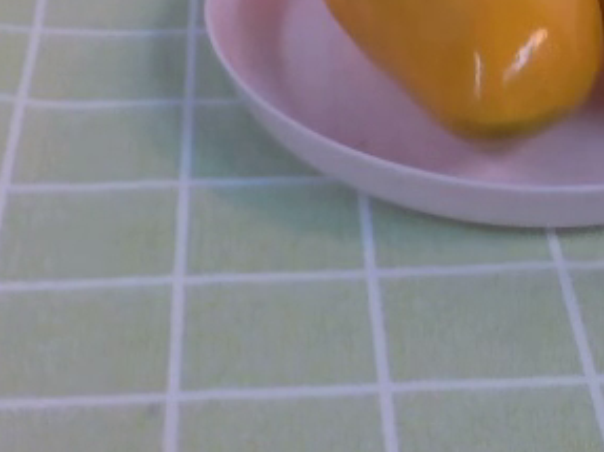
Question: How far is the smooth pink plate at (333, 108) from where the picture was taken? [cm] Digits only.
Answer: 37.5

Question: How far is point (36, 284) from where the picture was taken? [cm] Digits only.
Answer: 31.9

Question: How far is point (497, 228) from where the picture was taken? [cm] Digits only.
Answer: 33.1

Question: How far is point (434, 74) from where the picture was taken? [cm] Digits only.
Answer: 32.6

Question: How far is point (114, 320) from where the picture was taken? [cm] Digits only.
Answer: 30.8

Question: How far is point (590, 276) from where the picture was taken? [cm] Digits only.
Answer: 31.6

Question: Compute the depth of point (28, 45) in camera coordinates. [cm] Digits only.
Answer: 40.6

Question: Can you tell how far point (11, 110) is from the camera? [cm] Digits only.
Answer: 37.8

